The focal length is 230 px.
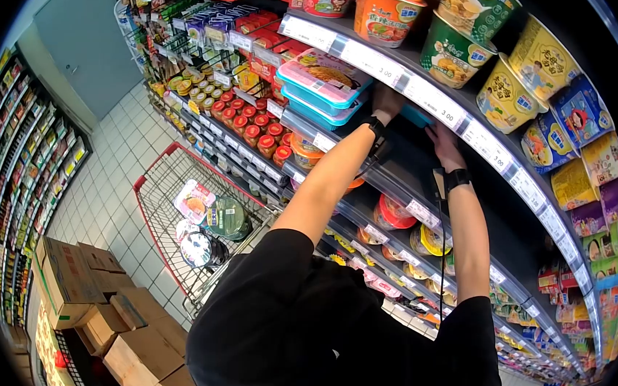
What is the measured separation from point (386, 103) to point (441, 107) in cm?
21.9

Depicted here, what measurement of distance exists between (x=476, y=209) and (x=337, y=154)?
301mm

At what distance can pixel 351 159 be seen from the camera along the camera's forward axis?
397 mm

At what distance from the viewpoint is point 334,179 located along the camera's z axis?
376 mm

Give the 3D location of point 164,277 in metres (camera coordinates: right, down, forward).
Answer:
(-1.111, 0.651, 1.378)

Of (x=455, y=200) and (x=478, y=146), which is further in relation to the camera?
(x=455, y=200)

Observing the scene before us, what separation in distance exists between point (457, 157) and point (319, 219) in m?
0.34

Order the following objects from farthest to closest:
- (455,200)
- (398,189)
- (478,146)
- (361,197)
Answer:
1. (361,197)
2. (398,189)
3. (455,200)
4. (478,146)

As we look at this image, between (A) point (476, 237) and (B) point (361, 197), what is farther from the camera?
(B) point (361, 197)

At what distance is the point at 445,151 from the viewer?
0.44 metres

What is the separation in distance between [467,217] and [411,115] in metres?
0.33

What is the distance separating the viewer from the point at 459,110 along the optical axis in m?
0.26

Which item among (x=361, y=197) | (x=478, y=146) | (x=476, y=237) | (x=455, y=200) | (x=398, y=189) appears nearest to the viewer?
(x=478, y=146)

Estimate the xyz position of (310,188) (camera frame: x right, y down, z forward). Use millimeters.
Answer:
(3, -7, 359)

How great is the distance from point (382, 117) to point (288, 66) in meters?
0.24

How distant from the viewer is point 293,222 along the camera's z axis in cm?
31.8

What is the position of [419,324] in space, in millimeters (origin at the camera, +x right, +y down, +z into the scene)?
(882, 1076, 1433)

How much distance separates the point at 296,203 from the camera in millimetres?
344

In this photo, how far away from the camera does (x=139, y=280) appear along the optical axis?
1.36 metres

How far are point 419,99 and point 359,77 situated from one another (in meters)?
0.23

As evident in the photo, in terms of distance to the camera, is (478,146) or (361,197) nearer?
(478,146)

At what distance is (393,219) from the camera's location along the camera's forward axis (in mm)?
689

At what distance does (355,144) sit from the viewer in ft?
1.32
